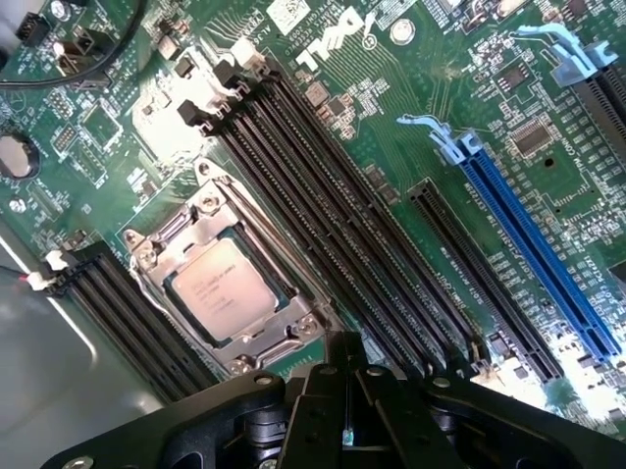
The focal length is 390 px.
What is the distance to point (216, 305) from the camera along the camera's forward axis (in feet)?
0.586

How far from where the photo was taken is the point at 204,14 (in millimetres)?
148

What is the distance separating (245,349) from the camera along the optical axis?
0.184 metres

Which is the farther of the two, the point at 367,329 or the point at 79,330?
the point at 79,330

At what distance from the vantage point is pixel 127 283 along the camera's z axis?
0.641ft

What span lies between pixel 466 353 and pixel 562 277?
0.048 metres

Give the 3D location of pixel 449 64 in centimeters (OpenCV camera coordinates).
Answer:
(4.7, -5.8, 13.2)

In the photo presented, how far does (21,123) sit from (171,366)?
14.3 centimetres

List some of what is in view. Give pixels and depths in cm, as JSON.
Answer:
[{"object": "motherboard", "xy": [392, 147], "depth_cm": 14.5}, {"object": "cpu", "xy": [222, 286], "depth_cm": 17.5}]

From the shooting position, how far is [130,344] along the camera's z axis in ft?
0.681

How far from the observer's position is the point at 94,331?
0.216m

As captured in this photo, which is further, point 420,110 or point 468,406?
point 420,110

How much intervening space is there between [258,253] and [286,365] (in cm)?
6.0

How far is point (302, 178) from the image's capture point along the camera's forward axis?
157 millimetres

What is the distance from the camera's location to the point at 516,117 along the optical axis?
0.131 meters

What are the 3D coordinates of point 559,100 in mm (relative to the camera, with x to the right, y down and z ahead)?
(81, -44, 127)

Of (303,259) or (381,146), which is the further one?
(303,259)

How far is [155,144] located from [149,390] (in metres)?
0.142
